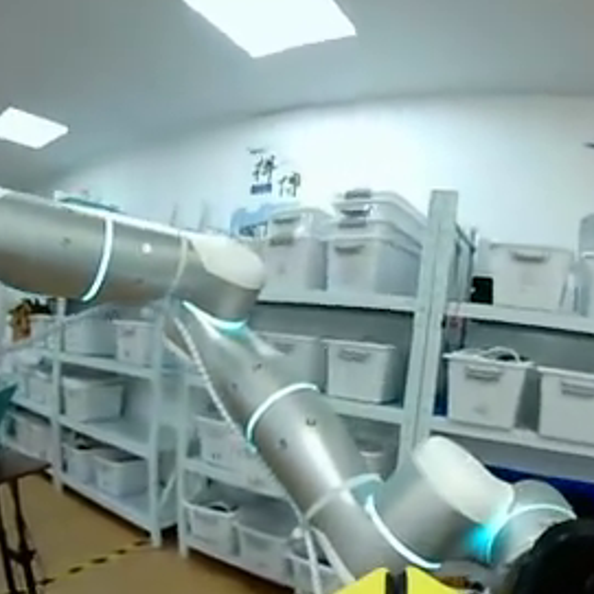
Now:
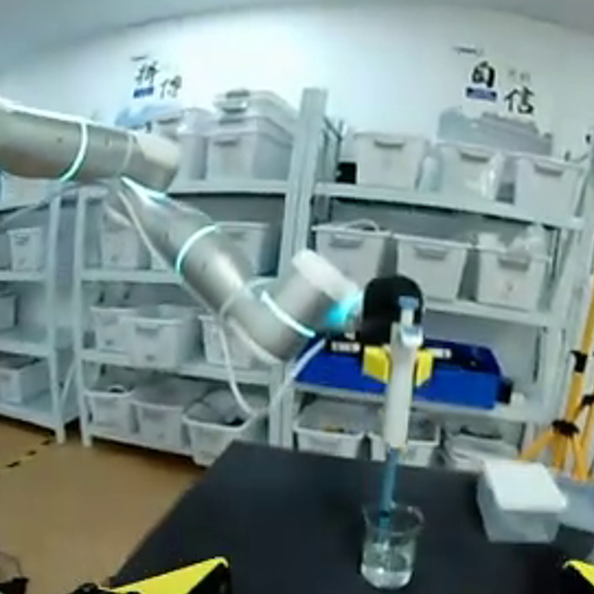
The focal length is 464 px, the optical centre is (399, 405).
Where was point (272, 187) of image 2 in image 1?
[399, 304]
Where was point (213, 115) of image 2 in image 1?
[332, 217]
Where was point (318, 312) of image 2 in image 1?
[449, 534]
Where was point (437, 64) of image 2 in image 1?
[573, 163]
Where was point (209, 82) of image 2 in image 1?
[328, 180]
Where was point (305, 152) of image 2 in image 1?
[435, 264]
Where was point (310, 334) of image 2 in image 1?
[430, 565]
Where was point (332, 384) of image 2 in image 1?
hidden
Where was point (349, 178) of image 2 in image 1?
[485, 297]
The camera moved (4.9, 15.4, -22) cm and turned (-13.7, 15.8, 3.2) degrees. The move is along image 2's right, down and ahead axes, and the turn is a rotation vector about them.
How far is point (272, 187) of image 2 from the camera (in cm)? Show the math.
Match in image 1: (399, 304)
Lens distortion: too large to triangulate
Estimated depth: about 170.4 cm
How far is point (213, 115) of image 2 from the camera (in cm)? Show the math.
Match in image 1: (332, 217)
Lens distortion: too large to triangulate
Estimated depth: about 166.2 cm
